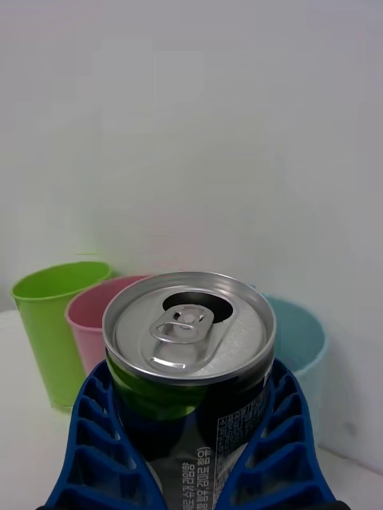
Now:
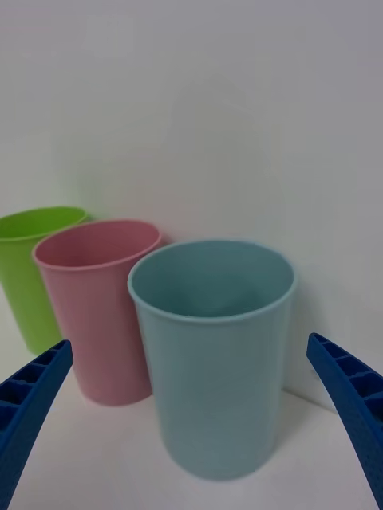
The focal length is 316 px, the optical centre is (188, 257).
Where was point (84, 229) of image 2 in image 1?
[110, 286]
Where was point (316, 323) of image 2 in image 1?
[347, 376]
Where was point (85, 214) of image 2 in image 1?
[110, 270]
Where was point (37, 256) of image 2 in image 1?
[69, 316]
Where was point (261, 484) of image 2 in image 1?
out of view
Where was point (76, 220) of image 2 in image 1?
[100, 275]
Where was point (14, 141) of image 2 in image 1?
[41, 201]
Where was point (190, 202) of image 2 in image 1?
[214, 259]
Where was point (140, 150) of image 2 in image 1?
[163, 210]
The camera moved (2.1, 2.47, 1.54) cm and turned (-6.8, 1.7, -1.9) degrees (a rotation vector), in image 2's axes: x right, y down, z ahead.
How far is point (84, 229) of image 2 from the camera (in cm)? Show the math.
Same point in image 1: (110, 286)
Lens distortion: small
Corrected for the turn = (110, 286) rotated by (6.8, -1.7, 1.9) degrees = (100, 246)
Disparity in y = 246 − 229 = 17 px
Pixels from centre = 246 − 257 = -11 px
Depth = (focal length × move down − pixels from centre × move ahead) / disparity = (316 × 2.47 − (-11) × 1.54) / 17 = (780.52 − (-16.94)) / 17 = 797.46 / 17 = 46.9 cm
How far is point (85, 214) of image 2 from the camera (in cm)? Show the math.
Same point in image 1: (110, 270)
Lens distortion: small
Corrected for the turn = (110, 270) rotated by (6.8, -1.7, 1.9) degrees = (100, 230)
Disparity in y = 230 − 214 = 16 px
Pixels from centre = 230 − 257 = -27 px
Depth = (focal length × move down − pixels from centre × move ahead) / disparity = (316 × 2.47 − (-27) × 1.54) / 16 = (780.52 − (-41.58)) / 16 = 822.1 / 16 = 51.4 cm
